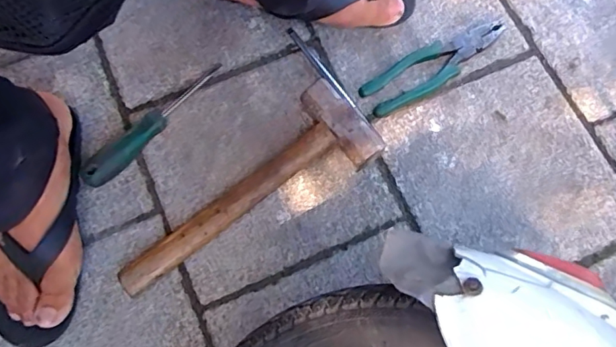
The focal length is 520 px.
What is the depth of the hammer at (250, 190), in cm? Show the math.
Edge pixels: (128, 295), (356, 108)
Actual span across the line of sight ≈ 32.6 cm
Apparent span = √((356 − 128)² + (295 − 108)²) = 295 px
Distance = focal length × actual span ÷ apparent span = 520 × 32.6 ÷ 295 = 57.5 cm
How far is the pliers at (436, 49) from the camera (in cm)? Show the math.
Edge pixels: (375, 106), (506, 27)
Actual span across the line of sight ≈ 18.8 cm
Apparent span = √((506 − 375)² + (106 − 27)²) = 153 px
Distance = focal length × actual span ÷ apparent span = 520 × 18.8 ÷ 153 = 63.9 cm
